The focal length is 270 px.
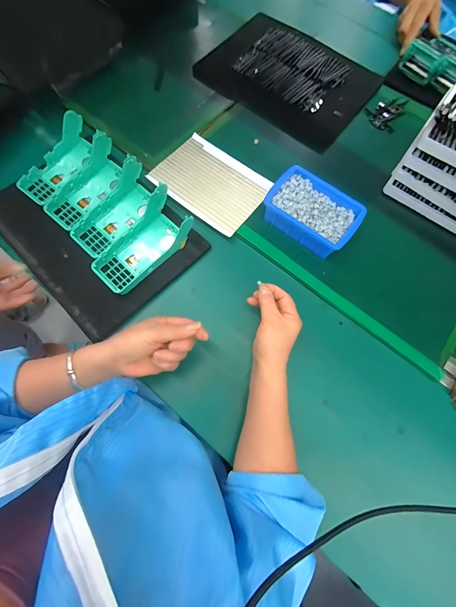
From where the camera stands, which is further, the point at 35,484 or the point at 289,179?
the point at 289,179

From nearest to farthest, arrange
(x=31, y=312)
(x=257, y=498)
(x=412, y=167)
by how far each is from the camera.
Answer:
(x=257, y=498), (x=412, y=167), (x=31, y=312)

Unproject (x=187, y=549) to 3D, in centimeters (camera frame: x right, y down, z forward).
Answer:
(-3.3, 20.0, 21.9)

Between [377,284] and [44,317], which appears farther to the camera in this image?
[44,317]

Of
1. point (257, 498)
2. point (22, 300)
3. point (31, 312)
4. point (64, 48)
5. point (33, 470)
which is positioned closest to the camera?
point (33, 470)

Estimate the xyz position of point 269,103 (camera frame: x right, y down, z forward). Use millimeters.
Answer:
(85, -411, 552)

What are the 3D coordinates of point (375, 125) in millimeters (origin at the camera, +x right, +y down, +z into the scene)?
(308, -372, 563)

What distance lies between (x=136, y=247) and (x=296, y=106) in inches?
16.97

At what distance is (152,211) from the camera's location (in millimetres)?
461

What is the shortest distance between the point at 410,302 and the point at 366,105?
0.438 metres

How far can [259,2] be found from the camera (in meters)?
1.148

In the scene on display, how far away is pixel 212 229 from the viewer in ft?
1.529

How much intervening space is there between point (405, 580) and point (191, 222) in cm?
59.0

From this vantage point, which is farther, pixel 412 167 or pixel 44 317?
pixel 44 317

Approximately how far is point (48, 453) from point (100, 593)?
0.096 metres

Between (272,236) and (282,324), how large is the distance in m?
0.207

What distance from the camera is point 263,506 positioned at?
30.4 cm

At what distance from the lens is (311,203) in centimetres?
45.8

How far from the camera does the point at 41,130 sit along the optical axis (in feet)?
1.883

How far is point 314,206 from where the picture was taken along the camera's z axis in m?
0.456

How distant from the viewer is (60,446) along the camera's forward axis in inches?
8.39

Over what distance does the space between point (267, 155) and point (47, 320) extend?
3.642ft

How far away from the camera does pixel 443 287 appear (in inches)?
18.12
